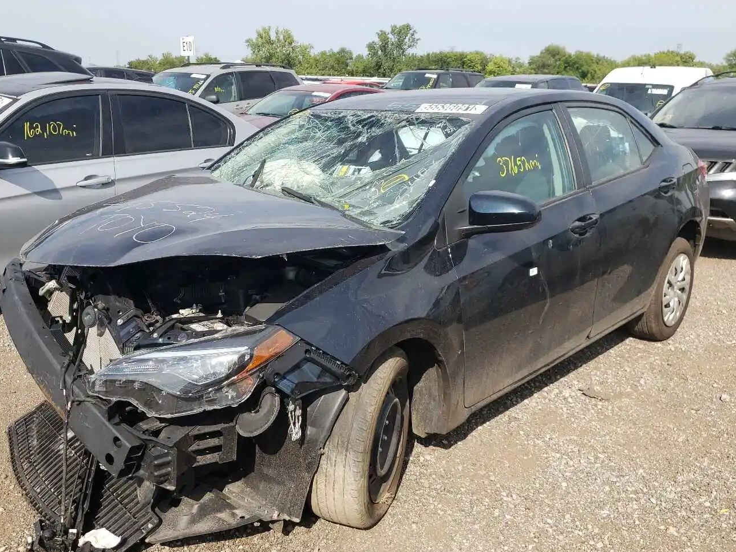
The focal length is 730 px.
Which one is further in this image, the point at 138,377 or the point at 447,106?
the point at 447,106

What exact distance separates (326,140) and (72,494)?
2.13m

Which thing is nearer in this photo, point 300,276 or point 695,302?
point 300,276

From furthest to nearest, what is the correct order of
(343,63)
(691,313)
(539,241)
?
(343,63)
(691,313)
(539,241)

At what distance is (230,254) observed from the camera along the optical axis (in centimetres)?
256

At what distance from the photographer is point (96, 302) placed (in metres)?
2.86

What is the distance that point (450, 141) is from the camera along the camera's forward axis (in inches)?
135

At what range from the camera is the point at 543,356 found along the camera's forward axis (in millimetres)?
3805

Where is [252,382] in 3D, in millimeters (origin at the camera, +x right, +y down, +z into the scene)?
(-385, 355, 2397)

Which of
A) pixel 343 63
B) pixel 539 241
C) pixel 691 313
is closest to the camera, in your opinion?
pixel 539 241

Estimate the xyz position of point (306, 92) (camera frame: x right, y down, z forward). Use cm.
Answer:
(-101, -299, 1195)

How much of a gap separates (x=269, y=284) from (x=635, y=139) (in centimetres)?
283

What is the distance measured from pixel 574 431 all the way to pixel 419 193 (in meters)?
1.66

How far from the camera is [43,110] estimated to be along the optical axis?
17.4 ft

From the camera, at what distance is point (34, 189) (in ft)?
16.8

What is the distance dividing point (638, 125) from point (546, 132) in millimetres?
1239

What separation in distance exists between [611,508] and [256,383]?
71.9 inches

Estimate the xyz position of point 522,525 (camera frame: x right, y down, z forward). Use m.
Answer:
(0.66, 1.07, 3.11)

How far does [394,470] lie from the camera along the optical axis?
3.08 meters

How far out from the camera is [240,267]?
3.03 m

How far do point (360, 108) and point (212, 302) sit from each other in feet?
5.30

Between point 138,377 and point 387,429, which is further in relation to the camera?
point 387,429

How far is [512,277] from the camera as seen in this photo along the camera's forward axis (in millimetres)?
3362
